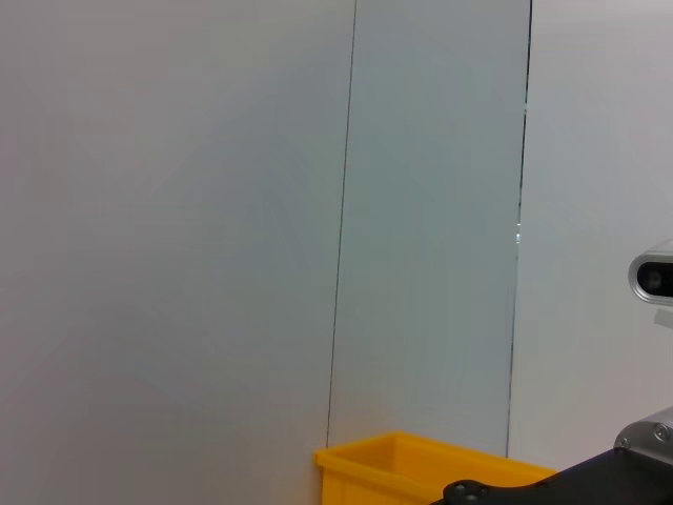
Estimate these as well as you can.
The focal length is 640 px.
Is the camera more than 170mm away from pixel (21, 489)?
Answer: yes
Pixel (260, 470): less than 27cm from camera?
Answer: no
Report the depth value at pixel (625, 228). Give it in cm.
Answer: 85.4cm
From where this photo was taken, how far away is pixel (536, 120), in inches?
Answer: 36.7in
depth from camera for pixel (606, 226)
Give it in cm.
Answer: 86.8cm
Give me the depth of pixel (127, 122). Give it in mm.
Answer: 440mm
